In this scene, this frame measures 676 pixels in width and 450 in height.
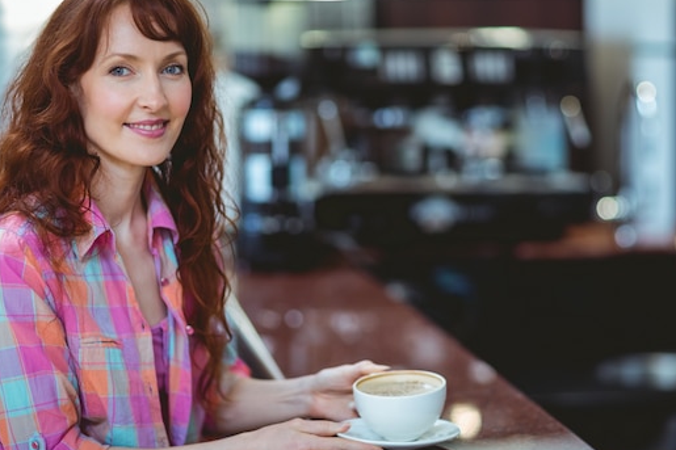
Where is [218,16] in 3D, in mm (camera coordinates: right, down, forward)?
(-860, -1503, 7171)

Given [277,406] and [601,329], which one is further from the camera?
[601,329]

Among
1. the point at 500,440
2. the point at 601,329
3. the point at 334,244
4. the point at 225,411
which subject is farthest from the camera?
the point at 601,329

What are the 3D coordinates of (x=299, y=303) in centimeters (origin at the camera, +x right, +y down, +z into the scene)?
(-11, 23, 295)

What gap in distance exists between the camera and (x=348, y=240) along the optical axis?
5.18 m

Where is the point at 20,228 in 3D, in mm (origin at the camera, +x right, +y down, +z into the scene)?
(-478, 6, 1510)

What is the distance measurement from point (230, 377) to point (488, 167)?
4645 mm

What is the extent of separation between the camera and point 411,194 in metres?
5.62

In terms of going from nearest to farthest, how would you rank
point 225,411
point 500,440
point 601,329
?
1. point 500,440
2. point 225,411
3. point 601,329

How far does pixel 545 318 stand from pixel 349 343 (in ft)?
9.48

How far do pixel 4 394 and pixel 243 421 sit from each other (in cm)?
52

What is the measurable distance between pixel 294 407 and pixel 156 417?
0.27 metres

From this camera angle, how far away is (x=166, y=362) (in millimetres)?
1694

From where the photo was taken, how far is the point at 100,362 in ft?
5.10

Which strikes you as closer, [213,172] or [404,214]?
[213,172]

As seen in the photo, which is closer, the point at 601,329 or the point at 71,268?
the point at 71,268

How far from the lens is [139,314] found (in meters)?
1.62

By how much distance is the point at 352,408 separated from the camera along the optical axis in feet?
5.62

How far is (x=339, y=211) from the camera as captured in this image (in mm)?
5361

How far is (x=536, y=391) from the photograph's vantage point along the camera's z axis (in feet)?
15.7

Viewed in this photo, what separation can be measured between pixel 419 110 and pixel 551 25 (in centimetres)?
114

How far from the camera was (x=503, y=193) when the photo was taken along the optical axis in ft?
18.6

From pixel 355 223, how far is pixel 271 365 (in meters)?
3.29
